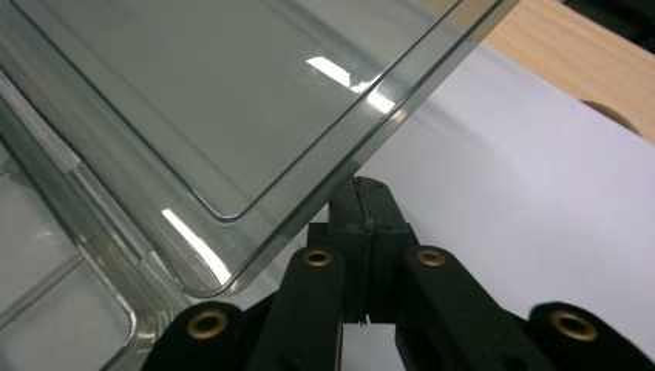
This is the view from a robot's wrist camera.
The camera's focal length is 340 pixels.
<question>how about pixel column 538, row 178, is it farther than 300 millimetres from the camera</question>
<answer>No.</answer>
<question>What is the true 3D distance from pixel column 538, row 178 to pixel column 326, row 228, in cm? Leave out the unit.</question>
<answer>9.8</answer>
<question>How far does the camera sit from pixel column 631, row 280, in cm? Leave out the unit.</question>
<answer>11.7</answer>
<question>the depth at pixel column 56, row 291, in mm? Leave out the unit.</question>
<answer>105</answer>
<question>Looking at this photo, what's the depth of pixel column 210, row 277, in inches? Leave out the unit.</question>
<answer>3.5</answer>
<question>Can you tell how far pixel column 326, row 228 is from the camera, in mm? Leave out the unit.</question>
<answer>82</answer>
